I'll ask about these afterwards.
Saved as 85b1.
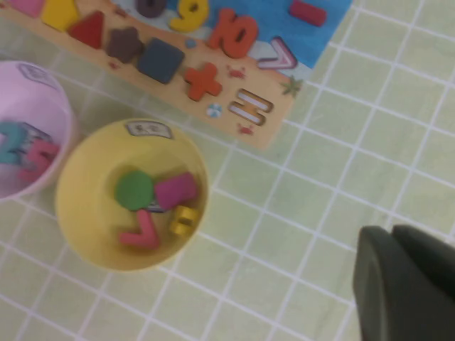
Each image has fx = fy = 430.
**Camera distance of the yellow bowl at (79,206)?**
~36.0cm

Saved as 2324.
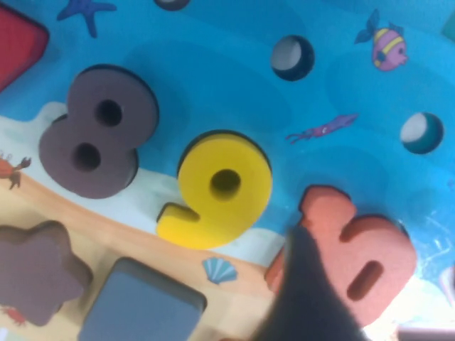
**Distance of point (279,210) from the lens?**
~13.3cm

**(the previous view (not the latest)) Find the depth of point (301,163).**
~37.7cm

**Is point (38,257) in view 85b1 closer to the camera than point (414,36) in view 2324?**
no

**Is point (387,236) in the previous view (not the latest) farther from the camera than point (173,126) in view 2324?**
no

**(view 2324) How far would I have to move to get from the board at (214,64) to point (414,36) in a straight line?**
~5.5cm

